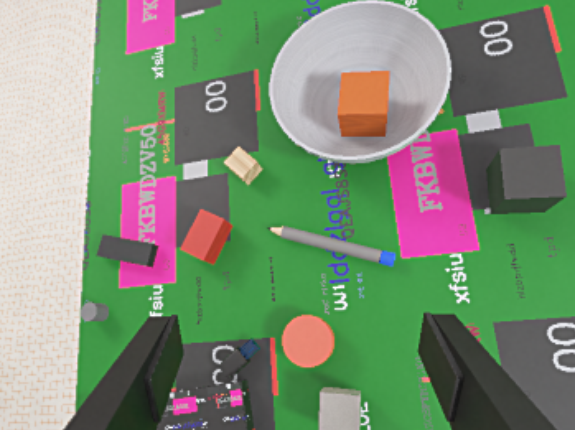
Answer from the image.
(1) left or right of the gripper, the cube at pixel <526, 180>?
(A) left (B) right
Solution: (B)
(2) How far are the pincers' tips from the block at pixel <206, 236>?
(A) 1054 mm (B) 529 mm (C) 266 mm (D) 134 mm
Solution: (C)
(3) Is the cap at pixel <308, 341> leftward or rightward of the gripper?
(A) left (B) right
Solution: (B)
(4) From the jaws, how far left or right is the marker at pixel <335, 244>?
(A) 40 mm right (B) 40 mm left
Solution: (A)
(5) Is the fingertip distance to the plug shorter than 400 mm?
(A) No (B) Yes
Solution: (B)
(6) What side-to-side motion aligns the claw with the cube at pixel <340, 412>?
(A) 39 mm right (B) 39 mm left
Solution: (A)
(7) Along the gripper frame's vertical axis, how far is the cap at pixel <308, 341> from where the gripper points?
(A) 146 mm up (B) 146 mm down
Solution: (B)
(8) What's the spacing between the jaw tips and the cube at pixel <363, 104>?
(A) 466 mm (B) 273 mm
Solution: (B)
